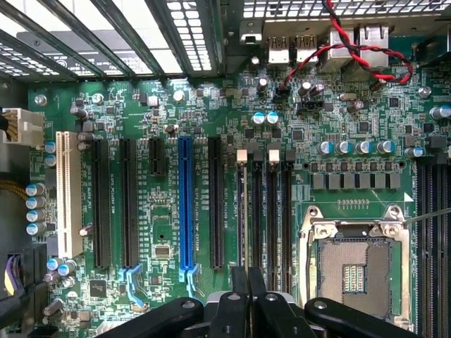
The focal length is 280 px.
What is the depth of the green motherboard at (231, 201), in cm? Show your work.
True size ≈ 26.4 cm
Endpoints: (46, 205), (418, 198)
Apparent size = √((418 − 46)² + (205 − 198)²) = 372 px
Distance from the camera = focal length × true size ÷ apparent size = 280 × 26.4 ÷ 372 = 19.9 cm
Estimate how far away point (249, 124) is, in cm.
19.5
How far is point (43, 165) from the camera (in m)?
0.199
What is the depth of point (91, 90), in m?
0.198
